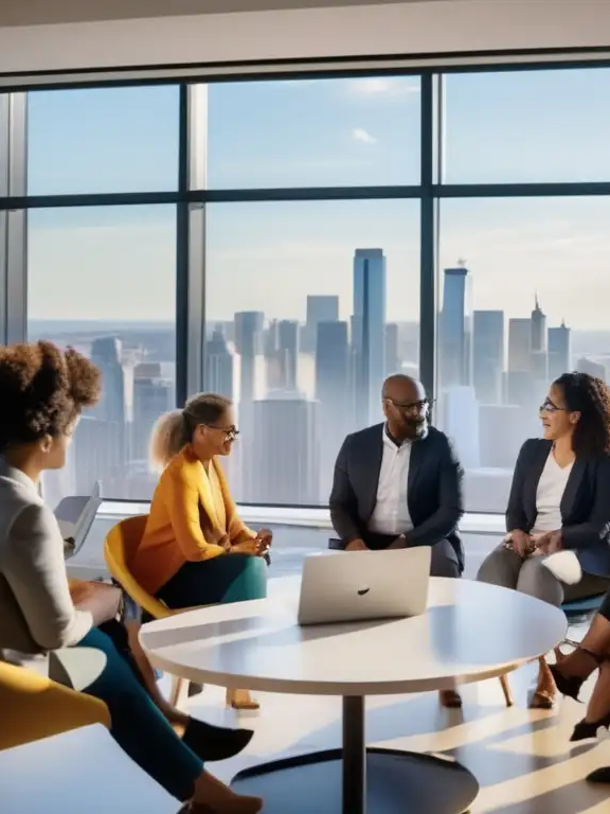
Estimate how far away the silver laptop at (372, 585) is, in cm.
291.8
